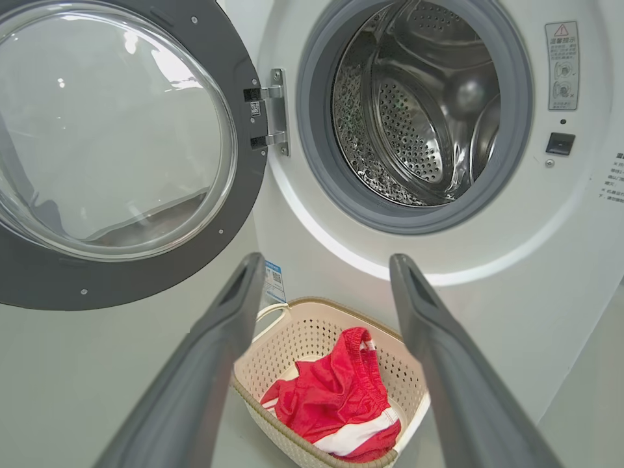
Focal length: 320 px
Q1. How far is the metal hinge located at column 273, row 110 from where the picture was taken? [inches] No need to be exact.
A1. 20

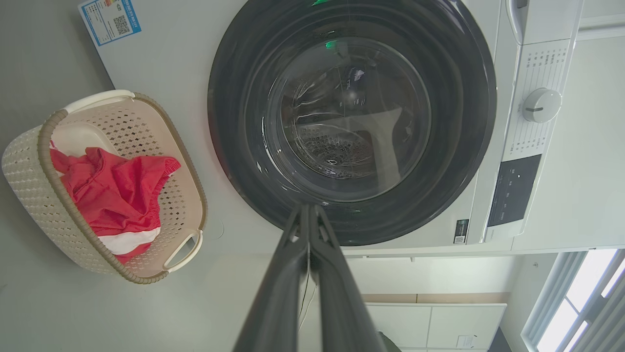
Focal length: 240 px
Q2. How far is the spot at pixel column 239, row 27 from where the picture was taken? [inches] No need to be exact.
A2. 13

